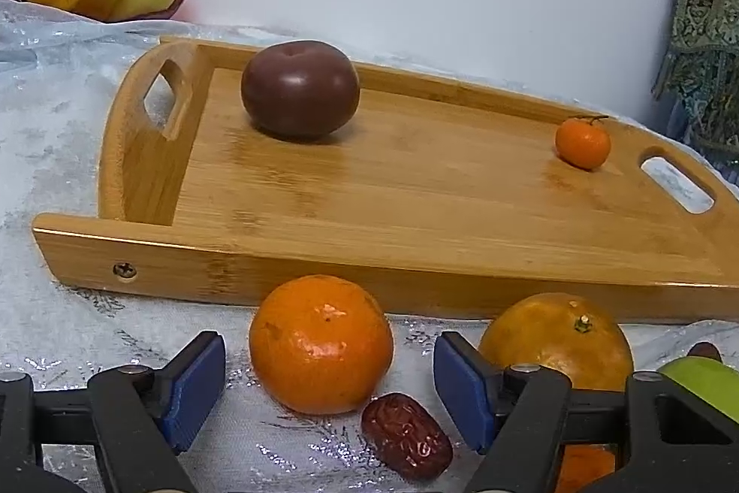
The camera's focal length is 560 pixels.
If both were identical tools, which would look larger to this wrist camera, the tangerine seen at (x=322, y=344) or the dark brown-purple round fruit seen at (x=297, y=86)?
the tangerine
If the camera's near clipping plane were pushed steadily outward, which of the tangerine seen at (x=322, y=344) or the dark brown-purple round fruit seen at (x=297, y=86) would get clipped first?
the tangerine
